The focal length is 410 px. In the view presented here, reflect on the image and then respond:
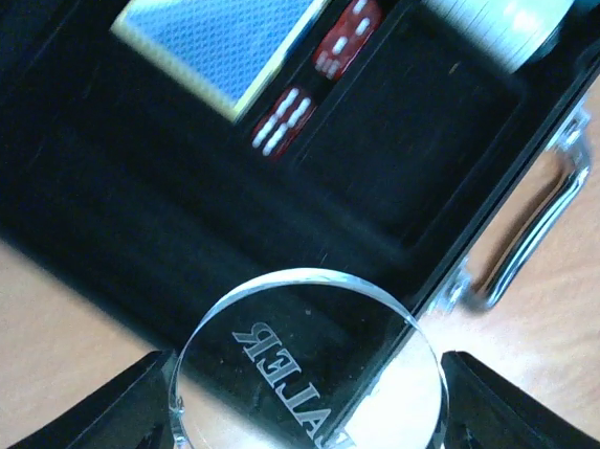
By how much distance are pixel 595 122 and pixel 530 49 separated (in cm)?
7.4

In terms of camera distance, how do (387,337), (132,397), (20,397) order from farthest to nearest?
(20,397)
(387,337)
(132,397)

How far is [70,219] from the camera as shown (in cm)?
19.7

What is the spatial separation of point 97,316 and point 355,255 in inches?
5.25

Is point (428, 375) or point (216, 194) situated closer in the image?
point (428, 375)

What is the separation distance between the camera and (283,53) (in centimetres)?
18.2

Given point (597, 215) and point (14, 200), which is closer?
point (14, 200)

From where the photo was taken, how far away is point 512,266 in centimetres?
21.0

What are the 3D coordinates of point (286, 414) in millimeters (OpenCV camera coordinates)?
(-3, 44, 93)

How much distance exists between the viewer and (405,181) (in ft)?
0.679

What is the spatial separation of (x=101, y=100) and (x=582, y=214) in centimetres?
25.6

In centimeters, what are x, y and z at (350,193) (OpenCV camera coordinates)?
(2.5, -1.6, 20.6)

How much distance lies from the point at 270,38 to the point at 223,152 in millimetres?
56

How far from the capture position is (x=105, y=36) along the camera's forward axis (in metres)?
0.184

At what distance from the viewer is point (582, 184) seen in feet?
0.680

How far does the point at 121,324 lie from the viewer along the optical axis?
17.6 cm

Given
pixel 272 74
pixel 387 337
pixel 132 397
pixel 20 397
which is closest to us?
pixel 132 397

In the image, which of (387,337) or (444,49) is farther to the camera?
(444,49)

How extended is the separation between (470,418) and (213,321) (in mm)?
57

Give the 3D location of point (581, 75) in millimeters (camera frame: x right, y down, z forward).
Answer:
(125, -66, 178)

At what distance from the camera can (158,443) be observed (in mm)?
82

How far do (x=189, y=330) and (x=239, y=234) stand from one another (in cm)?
5.1

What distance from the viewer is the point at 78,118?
0.195m
